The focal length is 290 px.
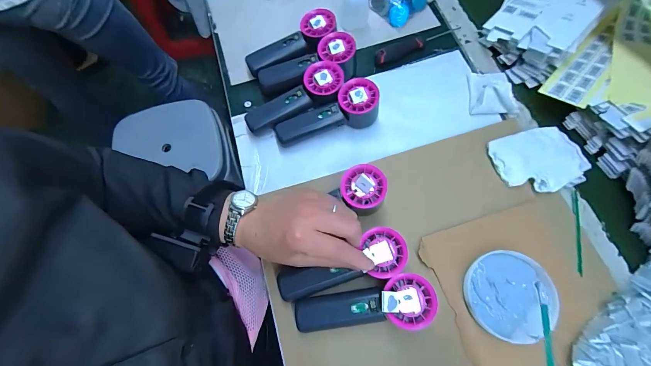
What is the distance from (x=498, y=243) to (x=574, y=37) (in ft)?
1.085

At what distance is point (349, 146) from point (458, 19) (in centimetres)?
32.7

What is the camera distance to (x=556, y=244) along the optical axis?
376 millimetres

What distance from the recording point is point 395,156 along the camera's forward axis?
427mm

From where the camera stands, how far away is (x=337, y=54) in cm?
43.1

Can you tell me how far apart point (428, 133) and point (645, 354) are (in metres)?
0.341

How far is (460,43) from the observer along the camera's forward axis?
506 millimetres

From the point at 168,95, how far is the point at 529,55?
950mm

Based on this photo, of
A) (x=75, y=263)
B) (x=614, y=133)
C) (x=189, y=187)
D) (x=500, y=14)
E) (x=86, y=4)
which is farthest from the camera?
(x=86, y=4)

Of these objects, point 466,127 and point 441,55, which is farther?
point 441,55

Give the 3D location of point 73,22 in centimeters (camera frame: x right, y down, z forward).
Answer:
(-53.7, -34.2, 62.2)

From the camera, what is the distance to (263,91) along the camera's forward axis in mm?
465

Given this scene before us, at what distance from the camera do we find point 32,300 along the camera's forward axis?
157 mm

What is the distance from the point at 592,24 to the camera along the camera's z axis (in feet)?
1.468

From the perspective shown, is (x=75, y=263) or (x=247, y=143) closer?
(x=75, y=263)

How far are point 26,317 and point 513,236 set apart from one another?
1.516ft

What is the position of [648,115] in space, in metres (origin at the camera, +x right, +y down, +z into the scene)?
(0.418, -0.087, 0.379)

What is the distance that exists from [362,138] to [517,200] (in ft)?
0.749

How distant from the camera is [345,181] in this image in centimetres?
36.8

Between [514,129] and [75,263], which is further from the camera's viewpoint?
[514,129]

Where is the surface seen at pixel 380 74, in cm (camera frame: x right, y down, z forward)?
(9.1, -17.9, 48.4)

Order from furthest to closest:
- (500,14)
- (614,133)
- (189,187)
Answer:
(500,14)
(614,133)
(189,187)

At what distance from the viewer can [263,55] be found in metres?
0.473
